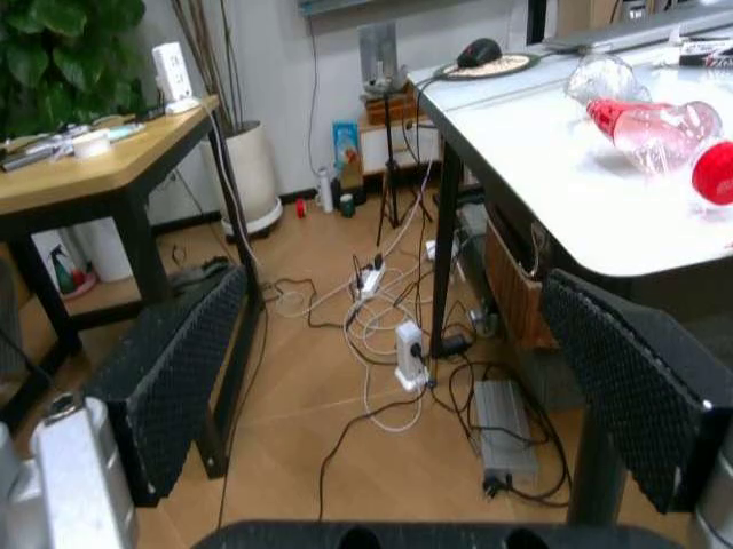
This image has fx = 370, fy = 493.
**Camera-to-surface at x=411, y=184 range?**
8.3 feet

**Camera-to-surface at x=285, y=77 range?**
7.9 feet

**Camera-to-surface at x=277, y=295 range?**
6.0 feet

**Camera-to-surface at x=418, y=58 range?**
8.0 feet

